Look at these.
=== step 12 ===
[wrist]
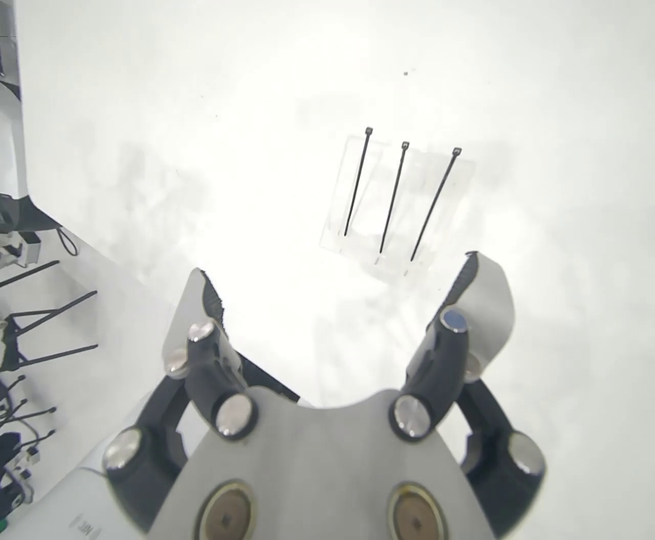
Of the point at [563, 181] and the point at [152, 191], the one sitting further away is the point at [152, 191].
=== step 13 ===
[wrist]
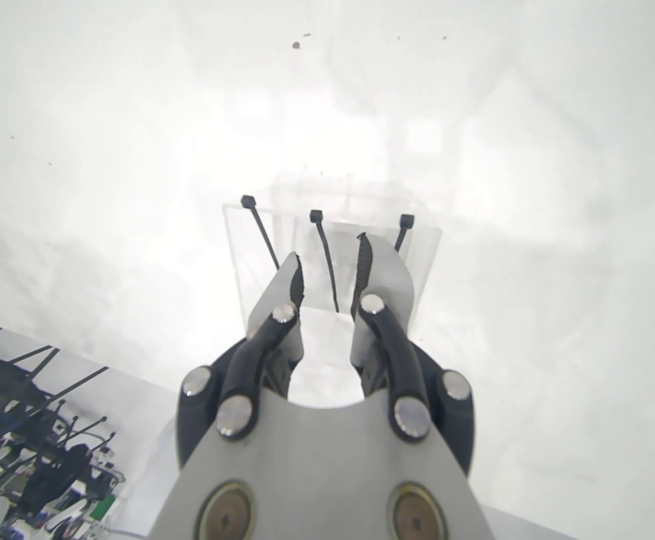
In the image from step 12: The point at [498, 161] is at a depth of 17.8 centimeters.
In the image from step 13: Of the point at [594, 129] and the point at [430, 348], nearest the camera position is the point at [594, 129].
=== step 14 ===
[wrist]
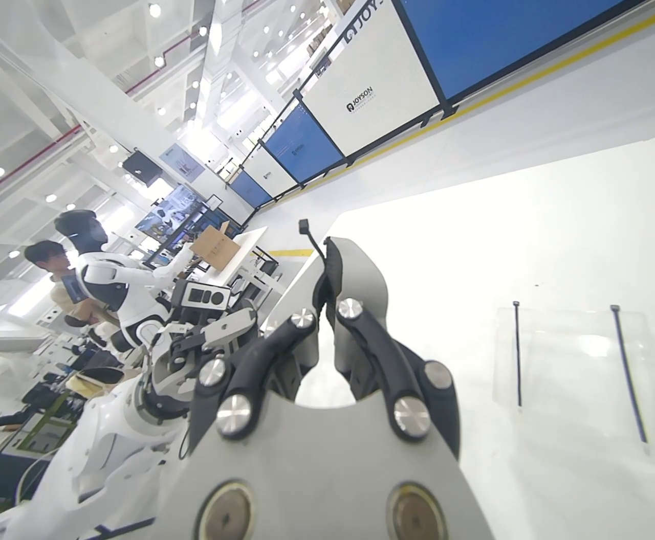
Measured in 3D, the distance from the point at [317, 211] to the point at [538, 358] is 258.2 centimeters.
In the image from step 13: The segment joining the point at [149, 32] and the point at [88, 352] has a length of 37.9 centimeters.
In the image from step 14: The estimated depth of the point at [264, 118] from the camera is 591.9 centimeters.
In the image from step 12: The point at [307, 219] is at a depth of 24.2 centimeters.
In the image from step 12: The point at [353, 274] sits 23.9 centimeters from the camera.
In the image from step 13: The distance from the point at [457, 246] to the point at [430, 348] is 8.4 centimeters.
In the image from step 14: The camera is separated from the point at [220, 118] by 572.1 centimeters.
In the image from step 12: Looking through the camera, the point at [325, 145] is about 21.8 centimeters away.
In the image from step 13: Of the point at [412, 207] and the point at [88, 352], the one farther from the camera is the point at [88, 352].
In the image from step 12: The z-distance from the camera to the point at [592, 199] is 16.3 centimeters.
